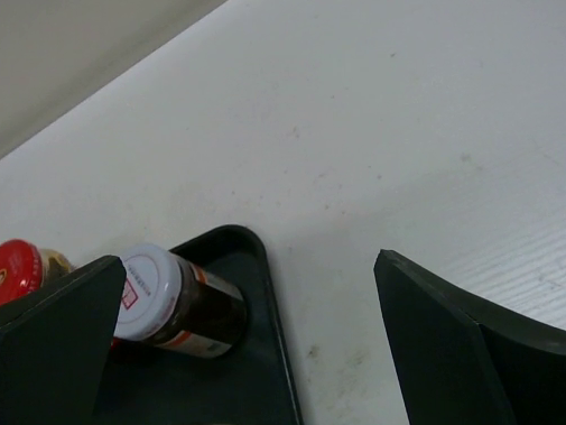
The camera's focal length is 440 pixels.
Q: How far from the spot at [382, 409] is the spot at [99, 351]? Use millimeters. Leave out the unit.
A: 203
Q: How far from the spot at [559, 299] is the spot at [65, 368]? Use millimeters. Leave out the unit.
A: 257
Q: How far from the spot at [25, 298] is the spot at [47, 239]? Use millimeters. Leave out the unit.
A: 449
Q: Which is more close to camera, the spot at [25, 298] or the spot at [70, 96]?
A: spot at [25, 298]
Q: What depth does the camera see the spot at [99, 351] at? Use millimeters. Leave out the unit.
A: 124
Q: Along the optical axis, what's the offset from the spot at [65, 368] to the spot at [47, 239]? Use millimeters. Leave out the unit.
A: 393
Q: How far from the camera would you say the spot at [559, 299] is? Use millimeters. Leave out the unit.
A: 254
